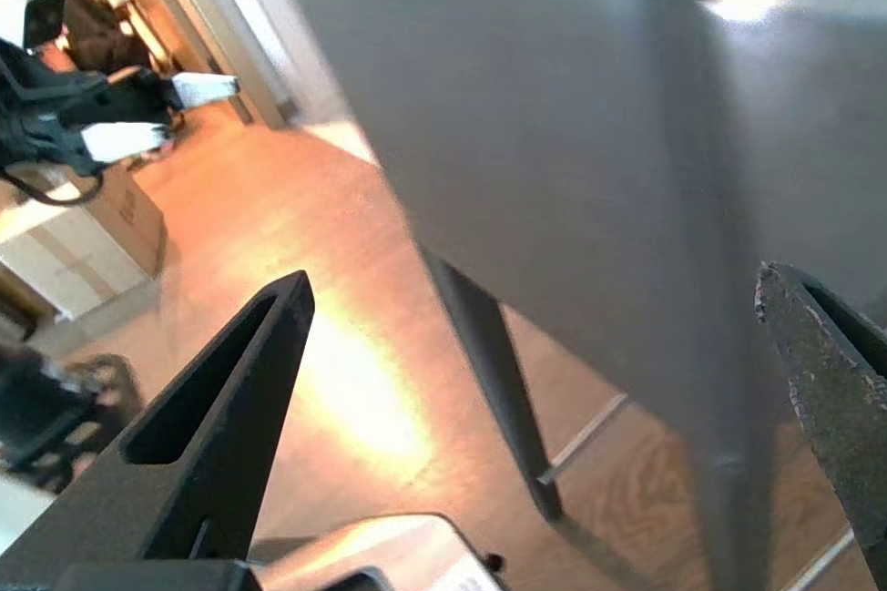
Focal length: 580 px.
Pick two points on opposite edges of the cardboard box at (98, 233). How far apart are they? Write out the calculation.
Actual span ~ 50.8 cm
Opposite edges: (18, 276), (154, 204)
Span in pixels = sqrt((154 - 18)**2 + (276 - 204)**2) = 154 px
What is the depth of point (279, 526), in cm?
104.7
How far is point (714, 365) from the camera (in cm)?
27.7
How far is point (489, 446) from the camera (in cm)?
100.3
